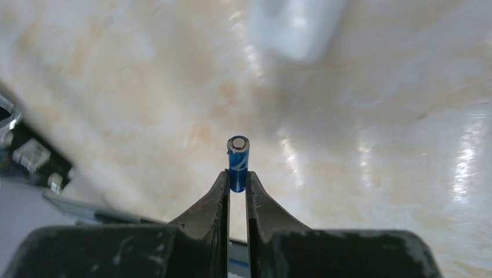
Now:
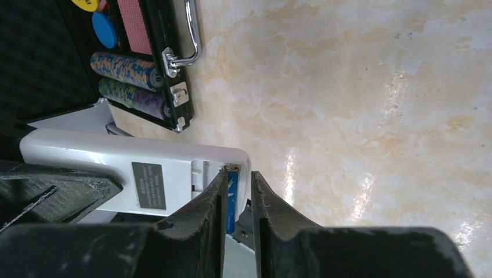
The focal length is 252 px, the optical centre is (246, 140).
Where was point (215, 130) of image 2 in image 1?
[96, 168]
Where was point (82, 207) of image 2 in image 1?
moved
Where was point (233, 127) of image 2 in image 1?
[103, 161]
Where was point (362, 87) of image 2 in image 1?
[137, 83]
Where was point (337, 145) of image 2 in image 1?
[175, 149]
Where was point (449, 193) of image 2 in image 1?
[287, 164]
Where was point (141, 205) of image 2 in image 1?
out of view
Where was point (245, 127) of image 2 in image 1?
[109, 158]
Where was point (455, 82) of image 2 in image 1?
[190, 43]
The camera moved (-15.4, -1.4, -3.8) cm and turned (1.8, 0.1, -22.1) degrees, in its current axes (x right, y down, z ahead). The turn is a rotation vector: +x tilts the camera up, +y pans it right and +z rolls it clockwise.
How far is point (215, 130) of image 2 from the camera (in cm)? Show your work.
In image 1: (96, 168)
Lens distortion: small
With the camera's turn undone = (96, 168) rotated by (-1.8, -0.1, 22.1) degrees = (94, 117)
Shift in x = 94 - 215 = -121 px
Pixels from centre = 94 - 246 = -152 px
Depth = (focal length * move right - pixels from centre * move ahead) / shift = (252 * (-15.4) - (-152) * (-3.8)) / (-121) = (-3880.8 - 577.6) / (-121) = -4458.4 / (-121) = 36.8 cm
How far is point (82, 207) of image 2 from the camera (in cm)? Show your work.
In image 1: it moved, so can't triangulate
Estimated depth: about 15.0 cm
